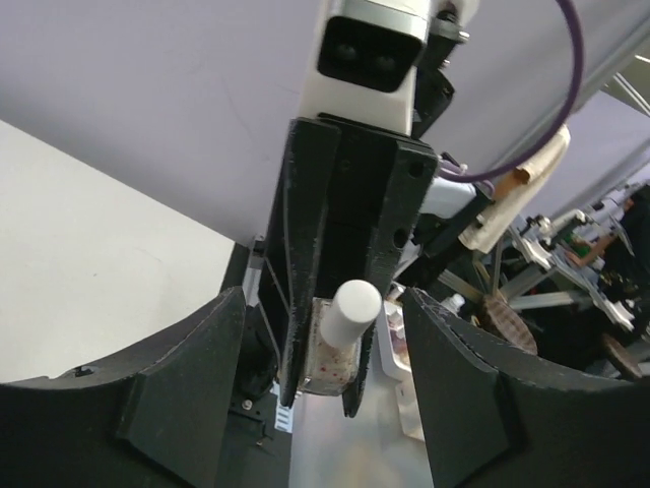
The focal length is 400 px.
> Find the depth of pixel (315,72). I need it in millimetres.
189
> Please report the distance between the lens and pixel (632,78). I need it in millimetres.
1894
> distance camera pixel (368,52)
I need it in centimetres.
17.2
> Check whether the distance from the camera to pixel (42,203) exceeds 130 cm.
Nope
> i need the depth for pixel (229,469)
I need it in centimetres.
50.4
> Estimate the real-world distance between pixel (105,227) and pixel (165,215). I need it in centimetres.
11.9
